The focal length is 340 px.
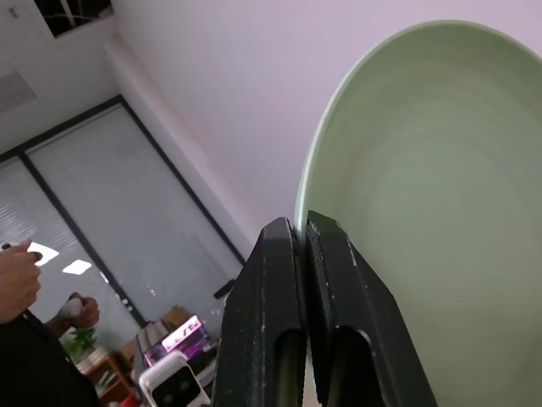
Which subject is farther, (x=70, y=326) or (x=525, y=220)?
(x=70, y=326)

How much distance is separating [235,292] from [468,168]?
0.410ft

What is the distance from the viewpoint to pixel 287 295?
63 mm

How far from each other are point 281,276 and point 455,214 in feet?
0.333

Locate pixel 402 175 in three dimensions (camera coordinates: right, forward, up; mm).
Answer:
(54, 129, 10)

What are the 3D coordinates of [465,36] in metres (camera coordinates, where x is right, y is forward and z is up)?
(0.077, 0.124, 0.063)

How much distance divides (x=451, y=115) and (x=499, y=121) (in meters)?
0.027

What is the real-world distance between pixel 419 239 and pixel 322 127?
0.067 meters

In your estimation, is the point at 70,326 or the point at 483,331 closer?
the point at 483,331

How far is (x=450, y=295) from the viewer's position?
0.128 m

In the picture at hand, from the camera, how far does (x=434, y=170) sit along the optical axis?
135mm

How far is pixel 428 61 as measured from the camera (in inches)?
4.96

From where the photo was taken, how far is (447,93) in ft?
0.450

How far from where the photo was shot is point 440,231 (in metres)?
0.131

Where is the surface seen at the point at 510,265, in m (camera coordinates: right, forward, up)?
(0.104, 0.138, -0.027)

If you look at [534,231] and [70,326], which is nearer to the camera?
[534,231]

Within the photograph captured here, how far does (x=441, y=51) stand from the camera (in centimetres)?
12.5

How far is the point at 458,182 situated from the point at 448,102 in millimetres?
34

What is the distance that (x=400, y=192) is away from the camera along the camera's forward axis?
128mm

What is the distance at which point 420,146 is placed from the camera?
0.134m
